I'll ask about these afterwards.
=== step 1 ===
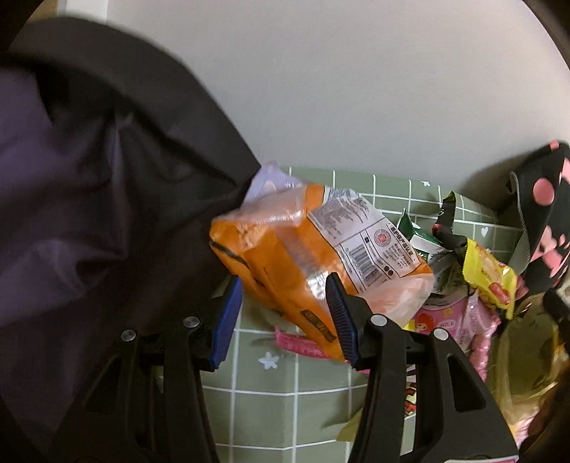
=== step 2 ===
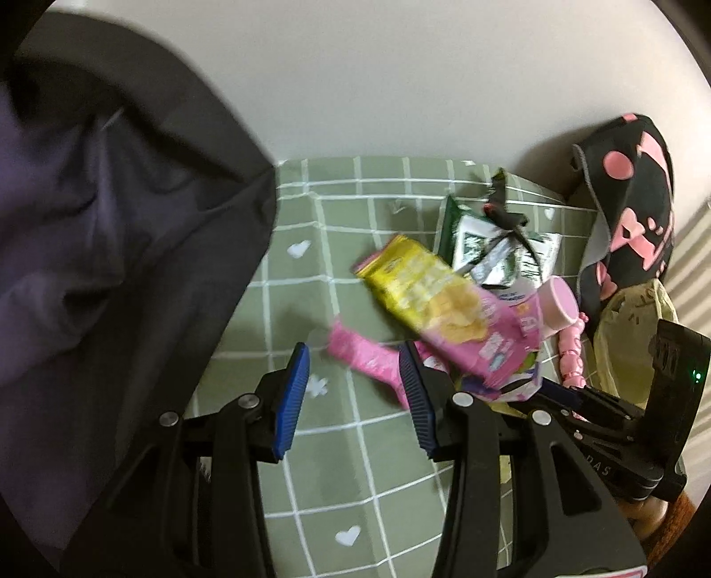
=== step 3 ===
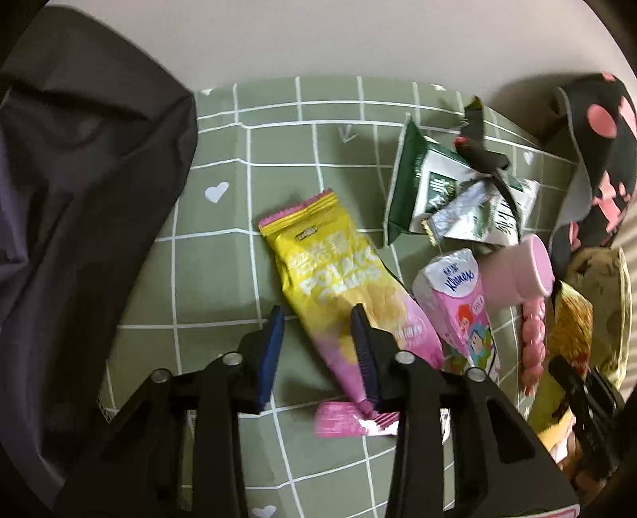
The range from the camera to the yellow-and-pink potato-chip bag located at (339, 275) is 128 mm.
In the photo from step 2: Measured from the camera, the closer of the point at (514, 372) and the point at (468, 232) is the point at (514, 372).
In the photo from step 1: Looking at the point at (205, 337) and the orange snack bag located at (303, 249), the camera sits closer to the point at (205, 337).
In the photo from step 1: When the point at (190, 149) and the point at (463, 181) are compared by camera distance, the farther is the point at (463, 181).
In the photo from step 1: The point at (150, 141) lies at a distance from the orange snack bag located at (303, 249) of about 136 mm.
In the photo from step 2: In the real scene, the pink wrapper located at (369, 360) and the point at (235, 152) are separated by 164 mm, point to point.
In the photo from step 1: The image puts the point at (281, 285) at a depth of 146 mm.
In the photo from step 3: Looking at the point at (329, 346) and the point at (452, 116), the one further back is the point at (452, 116).
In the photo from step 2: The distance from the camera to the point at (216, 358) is 148 mm.
